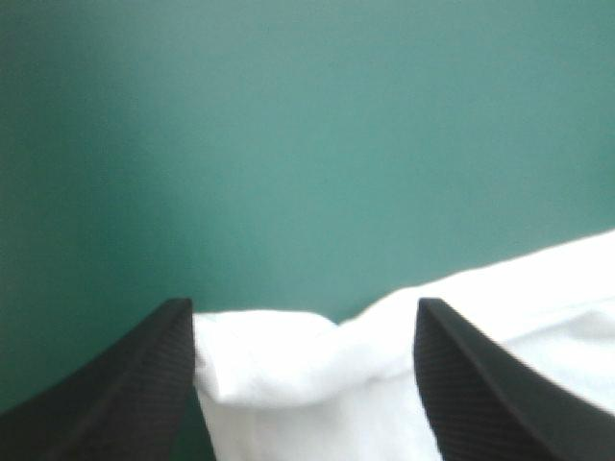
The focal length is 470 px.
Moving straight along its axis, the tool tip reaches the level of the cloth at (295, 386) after 4.1 centimetres.
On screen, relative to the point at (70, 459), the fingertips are higher.
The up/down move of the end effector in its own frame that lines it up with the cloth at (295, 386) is 5.4 centimetres down.
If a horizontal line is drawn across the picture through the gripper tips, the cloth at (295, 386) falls below it.
